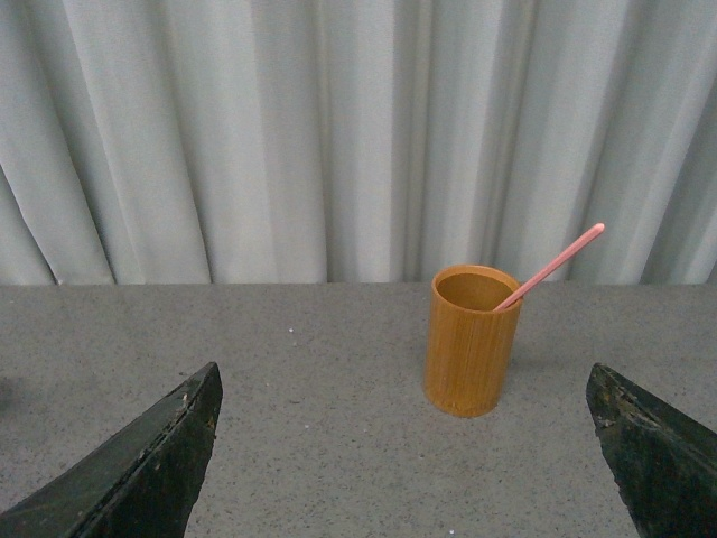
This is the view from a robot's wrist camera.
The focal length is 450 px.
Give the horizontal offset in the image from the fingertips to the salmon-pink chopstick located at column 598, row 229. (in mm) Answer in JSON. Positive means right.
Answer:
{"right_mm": 168}
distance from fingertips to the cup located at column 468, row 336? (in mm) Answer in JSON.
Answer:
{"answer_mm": 301}
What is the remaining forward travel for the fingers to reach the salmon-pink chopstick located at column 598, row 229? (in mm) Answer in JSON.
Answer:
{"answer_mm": 224}
